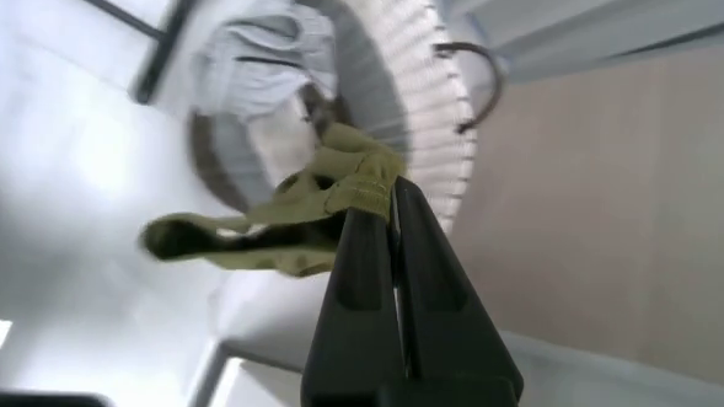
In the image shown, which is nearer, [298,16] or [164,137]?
[298,16]

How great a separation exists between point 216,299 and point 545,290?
78.2 centimetres

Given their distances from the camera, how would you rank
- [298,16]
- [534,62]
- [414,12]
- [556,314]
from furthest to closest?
[534,62] > [556,314] > [414,12] > [298,16]

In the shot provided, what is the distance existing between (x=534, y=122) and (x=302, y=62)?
0.978 meters

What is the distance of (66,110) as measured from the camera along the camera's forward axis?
700mm

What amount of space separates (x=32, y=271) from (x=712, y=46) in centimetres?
149.8

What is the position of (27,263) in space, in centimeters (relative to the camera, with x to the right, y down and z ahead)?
(-57.8, 10.4, 66.4)

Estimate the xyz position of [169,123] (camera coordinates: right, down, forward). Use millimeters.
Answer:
(-397, -164, 800)

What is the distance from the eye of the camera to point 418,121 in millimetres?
738

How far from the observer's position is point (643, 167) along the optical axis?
3.100 feet

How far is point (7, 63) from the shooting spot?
2.139ft

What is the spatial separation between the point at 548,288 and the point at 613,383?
0.762 feet

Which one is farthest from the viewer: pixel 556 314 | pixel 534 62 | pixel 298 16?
pixel 534 62

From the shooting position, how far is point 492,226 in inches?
45.92

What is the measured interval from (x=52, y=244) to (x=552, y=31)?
4.799ft

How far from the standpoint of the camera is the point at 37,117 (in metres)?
0.675

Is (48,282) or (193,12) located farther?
(193,12)

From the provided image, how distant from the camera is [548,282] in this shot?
1.003m

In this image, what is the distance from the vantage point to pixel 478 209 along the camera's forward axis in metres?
1.216

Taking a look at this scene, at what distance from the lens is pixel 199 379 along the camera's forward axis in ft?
2.705

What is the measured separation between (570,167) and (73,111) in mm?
1145

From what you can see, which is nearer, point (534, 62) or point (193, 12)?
point (193, 12)

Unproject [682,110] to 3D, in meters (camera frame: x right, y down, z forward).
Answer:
(0.743, -0.217, 0.933)
